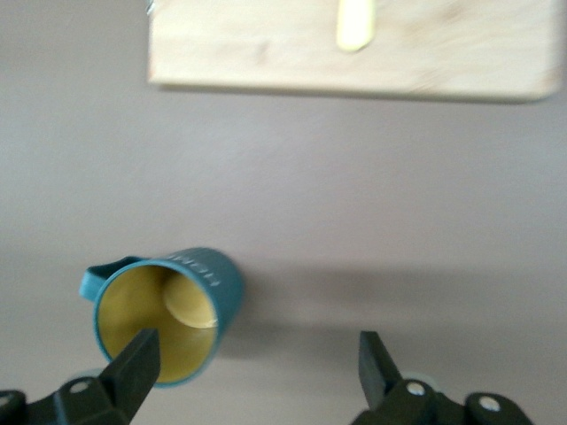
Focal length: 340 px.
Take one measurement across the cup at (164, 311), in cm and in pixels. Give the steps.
Real span ~ 8.1 cm
Edges: (157, 258), (174, 383)
Span in pixels = sqrt((174 - 157)**2 + (383 - 258)**2) = 126 px
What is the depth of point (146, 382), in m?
0.136
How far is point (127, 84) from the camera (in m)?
0.311
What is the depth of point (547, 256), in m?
0.285
